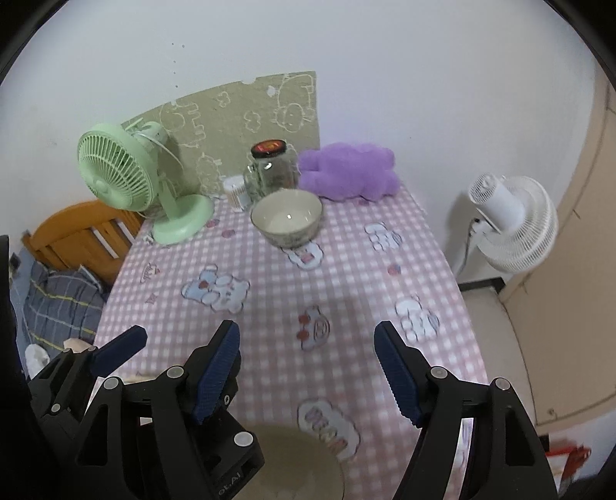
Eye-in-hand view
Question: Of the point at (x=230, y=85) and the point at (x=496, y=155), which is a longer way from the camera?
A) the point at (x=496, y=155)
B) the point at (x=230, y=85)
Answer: A)

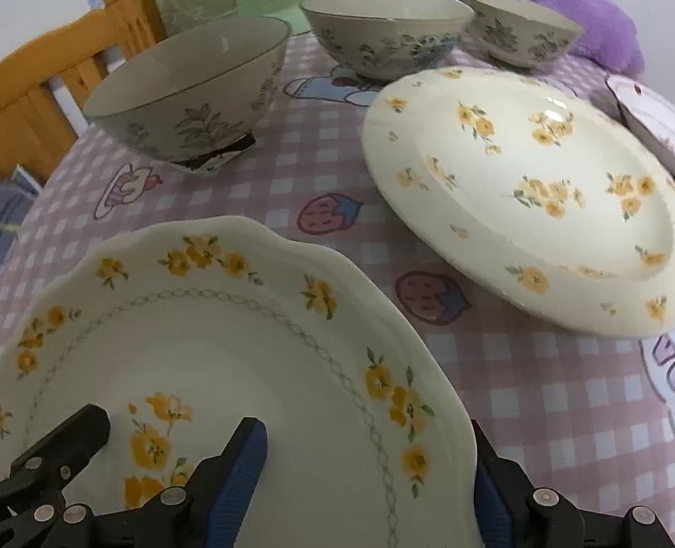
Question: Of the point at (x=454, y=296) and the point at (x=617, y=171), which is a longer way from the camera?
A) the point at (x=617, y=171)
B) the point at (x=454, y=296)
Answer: A)

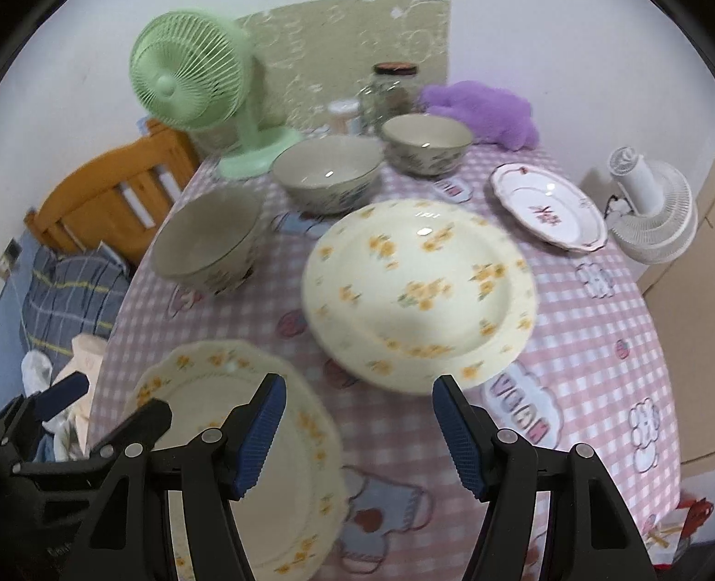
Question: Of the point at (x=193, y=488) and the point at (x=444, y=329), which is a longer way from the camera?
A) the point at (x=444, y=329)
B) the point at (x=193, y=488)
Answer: A)

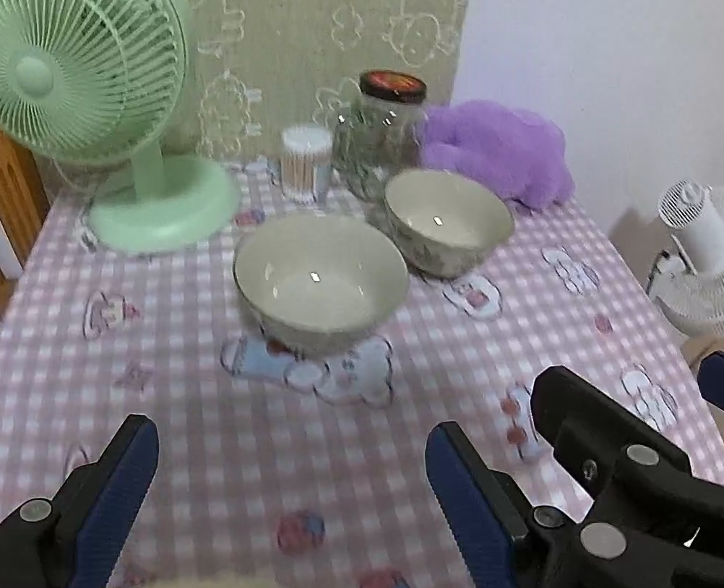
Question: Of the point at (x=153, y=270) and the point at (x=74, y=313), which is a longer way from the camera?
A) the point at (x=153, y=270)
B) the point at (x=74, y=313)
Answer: A)

